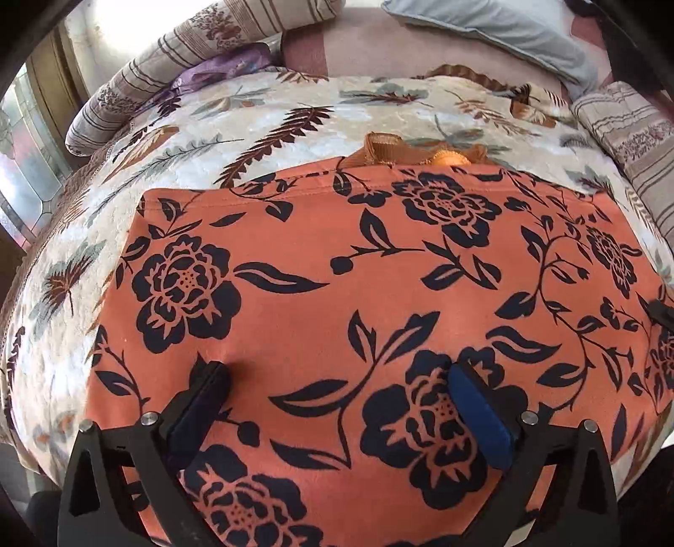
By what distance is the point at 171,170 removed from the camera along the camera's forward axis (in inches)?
9.77

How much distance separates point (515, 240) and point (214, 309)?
18.6 centimetres

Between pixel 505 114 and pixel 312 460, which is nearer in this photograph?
pixel 312 460

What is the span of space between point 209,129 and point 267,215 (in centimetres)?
27.4

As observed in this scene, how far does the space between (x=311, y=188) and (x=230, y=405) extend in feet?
0.484

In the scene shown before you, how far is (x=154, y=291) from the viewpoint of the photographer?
0.416 feet

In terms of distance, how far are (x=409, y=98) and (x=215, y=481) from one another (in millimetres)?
489

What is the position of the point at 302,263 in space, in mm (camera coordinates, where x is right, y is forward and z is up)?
(-17, 133, 14)

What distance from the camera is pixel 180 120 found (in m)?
0.340

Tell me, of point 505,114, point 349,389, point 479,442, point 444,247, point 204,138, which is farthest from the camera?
point 505,114

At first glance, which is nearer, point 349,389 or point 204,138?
point 349,389

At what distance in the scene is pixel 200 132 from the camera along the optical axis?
0.294 m

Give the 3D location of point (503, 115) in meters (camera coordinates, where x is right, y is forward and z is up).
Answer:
(0.306, 0.316, 0.319)

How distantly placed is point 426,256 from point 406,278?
0.063ft

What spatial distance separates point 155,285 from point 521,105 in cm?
66.7

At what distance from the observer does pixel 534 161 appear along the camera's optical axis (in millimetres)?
239

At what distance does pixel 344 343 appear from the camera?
0.109m

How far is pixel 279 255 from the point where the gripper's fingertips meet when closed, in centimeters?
6.2

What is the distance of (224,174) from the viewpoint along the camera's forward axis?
228mm

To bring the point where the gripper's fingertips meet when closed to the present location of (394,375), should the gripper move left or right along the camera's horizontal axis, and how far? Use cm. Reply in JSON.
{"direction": "right", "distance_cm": 2.4}

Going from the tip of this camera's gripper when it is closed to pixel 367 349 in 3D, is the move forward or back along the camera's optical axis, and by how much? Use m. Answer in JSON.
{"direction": "back", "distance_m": 0.024}

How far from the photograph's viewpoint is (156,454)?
0.157ft

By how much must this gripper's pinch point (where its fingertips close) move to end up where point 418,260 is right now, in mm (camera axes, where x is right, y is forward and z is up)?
(44, 0, 50)

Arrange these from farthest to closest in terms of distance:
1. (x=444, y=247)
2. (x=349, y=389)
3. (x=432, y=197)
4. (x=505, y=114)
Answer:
(x=505, y=114) > (x=432, y=197) > (x=444, y=247) > (x=349, y=389)

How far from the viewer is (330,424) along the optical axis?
0.297 feet

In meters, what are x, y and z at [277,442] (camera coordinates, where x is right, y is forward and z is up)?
(-0.023, 0.088, -0.060)
